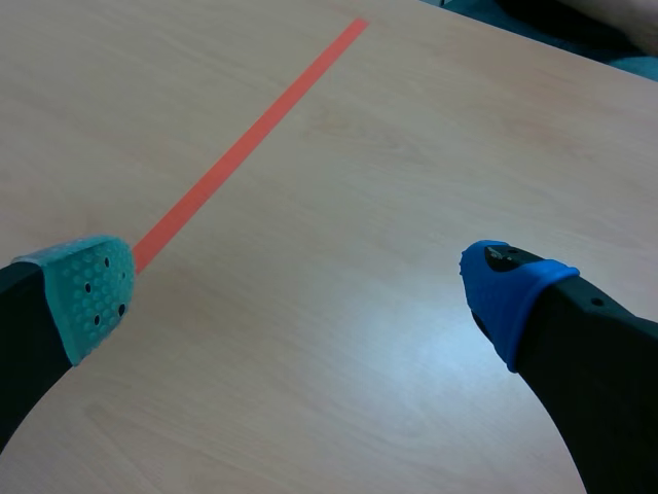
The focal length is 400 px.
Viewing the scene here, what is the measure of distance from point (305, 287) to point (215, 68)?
11.28 inches

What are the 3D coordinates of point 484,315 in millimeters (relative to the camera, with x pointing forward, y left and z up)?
(106, -39, -19)

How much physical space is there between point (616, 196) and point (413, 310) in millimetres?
250

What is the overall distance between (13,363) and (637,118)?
57.9cm

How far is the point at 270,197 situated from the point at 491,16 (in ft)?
1.78

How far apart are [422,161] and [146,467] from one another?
1.110 feet

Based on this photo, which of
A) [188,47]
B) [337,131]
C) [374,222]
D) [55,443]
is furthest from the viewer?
[188,47]

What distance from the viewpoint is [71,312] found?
9.8 centimetres

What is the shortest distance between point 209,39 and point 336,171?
0.25m

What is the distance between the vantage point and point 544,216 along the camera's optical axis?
374mm

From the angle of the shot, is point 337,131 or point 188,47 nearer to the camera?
point 337,131

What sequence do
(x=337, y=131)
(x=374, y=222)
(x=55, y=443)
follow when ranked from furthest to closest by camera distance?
(x=337, y=131), (x=374, y=222), (x=55, y=443)

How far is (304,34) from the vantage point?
490 millimetres

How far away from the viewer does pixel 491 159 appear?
0.41 meters

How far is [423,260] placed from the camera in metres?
0.34

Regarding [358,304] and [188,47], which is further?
[188,47]

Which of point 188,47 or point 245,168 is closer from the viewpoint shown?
point 245,168

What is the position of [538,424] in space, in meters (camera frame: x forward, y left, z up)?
(0.282, -0.144, -0.127)

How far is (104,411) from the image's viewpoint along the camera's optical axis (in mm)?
267

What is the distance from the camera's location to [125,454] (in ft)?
0.84

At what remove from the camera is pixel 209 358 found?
29.0cm

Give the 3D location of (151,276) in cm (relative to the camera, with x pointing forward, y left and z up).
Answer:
(31.9, 14.6, -2.5)

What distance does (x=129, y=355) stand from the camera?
28.7 centimetres
